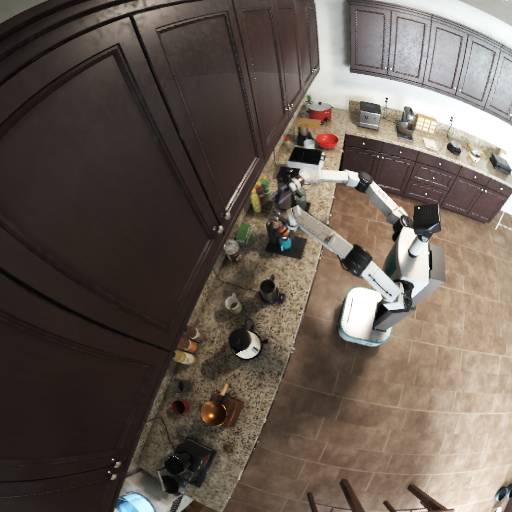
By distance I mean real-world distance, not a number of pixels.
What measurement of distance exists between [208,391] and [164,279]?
93.1 centimetres

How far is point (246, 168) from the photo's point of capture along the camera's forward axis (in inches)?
36.38

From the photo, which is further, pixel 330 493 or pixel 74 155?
pixel 330 493

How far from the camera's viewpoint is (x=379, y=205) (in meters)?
1.244

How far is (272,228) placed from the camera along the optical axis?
4.812 ft

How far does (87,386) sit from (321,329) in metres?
2.075

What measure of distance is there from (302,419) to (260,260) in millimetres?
1506

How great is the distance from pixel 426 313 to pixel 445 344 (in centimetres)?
41.9

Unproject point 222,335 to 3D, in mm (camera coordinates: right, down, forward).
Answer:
(-203, 483, 1354)

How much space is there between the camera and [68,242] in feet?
1.031

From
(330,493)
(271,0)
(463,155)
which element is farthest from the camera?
(463,155)

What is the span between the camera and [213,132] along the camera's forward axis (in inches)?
25.19

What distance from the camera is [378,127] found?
6.977ft

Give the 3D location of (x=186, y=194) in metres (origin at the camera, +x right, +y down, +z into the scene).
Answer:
(-0.188, -0.167, 0.600)

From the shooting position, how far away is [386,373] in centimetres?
178.5

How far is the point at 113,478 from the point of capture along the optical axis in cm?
37.9

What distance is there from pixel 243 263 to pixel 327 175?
79.0 cm

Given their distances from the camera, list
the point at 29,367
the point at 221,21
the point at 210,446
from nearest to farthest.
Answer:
1. the point at 29,367
2. the point at 221,21
3. the point at 210,446

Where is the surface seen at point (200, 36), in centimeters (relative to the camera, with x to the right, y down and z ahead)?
(-15.0, -59.4, 42.1)

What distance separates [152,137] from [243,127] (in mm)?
472

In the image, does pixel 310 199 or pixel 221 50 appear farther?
pixel 310 199

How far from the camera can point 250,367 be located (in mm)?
1231

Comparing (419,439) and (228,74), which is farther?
(419,439)
